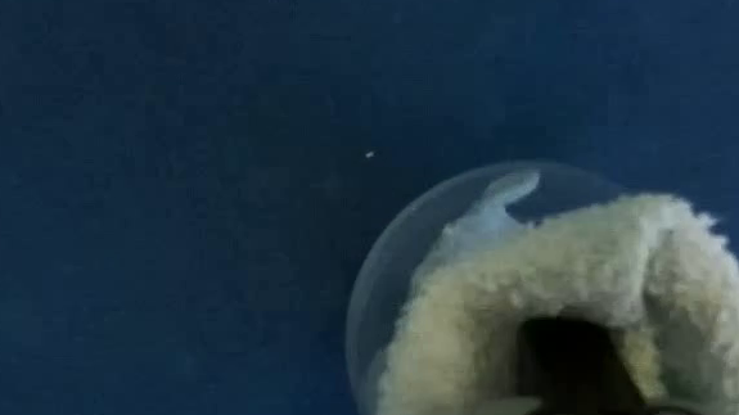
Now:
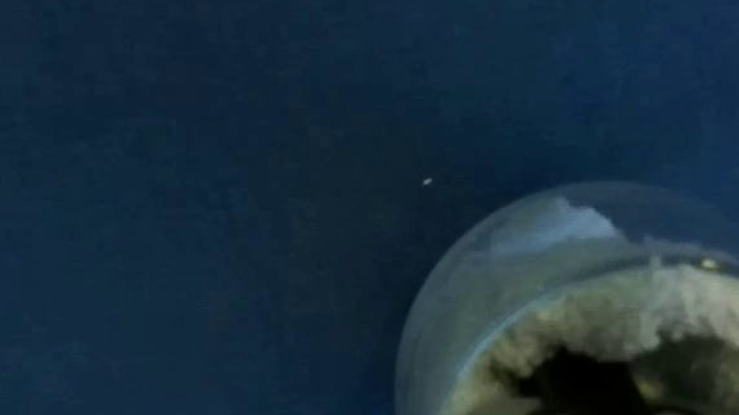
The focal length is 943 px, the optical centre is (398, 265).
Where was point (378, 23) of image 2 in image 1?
[325, 12]
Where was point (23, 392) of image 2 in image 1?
[8, 343]
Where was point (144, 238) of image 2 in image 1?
[116, 204]
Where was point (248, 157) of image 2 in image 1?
[209, 132]
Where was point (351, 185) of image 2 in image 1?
[302, 157]
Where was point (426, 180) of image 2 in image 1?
[368, 153]
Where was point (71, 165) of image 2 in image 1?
[48, 138]
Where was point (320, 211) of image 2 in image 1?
[274, 180]
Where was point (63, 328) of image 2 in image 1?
[43, 285]
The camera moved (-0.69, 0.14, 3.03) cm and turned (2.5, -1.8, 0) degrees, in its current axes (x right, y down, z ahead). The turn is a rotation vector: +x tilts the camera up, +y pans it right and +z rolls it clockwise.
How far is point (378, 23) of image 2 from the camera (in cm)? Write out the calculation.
Match in image 1: (325, 12)
Lens distortion: small
Corrected for the turn = (325, 12) rotated by (-2.5, 1.8, 0) degrees = (355, 56)
Disparity in y = 56 - 23 = 33 px
Pixels from centre = 56 - 265 = -209 px
Depth = (focal length * move down - pixels from centre * move ahead) / disparity = (943 * 0.14 - (-209) * 3.03) / 33 = (132.02 - (-633.27)) / 33 = 765.29 / 33 = 23.2 cm
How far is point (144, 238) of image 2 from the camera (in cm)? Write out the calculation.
Match in image 1: (116, 204)
Lens distortion: small
Corrected for the turn = (116, 204) rotated by (-2.5, 1.8, 0) degrees = (148, 246)
Disparity in y = 246 - 238 = 8 px, too small to triangulate
Depth ~ 24.5 cm
